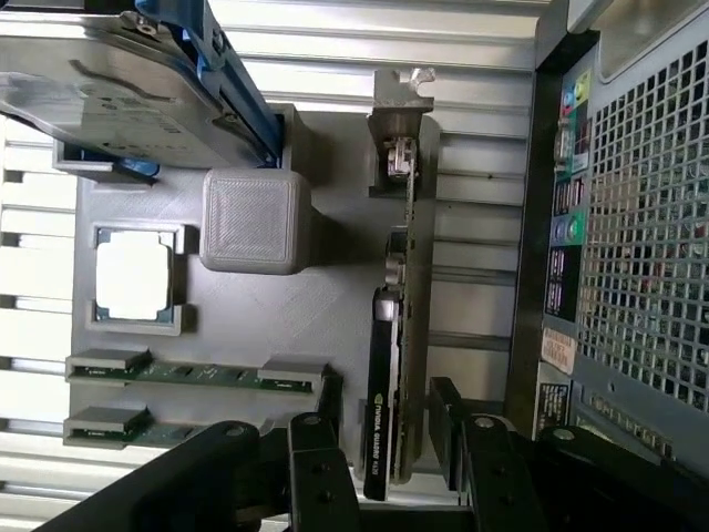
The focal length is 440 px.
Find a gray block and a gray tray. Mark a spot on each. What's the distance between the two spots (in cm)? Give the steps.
Gray block: at (254, 220), depth: about 11.7 cm
Gray tray: at (299, 321), depth: about 25.9 cm
Offset across the image: about 4.4 cm
Depth offset = 25.9 - 11.7 = 14.2 cm
Distance = sqrt(offset across the image^2 + depth offset^2) = sqrt(4.4^2 + 14.2^2) = 14.9 cm
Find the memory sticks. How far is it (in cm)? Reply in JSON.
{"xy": [188, 372], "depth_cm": 24.9}
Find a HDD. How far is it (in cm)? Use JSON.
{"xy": [122, 101], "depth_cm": 15.6}
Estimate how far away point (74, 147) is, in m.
0.23
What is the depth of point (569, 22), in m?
0.20
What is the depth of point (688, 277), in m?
0.13
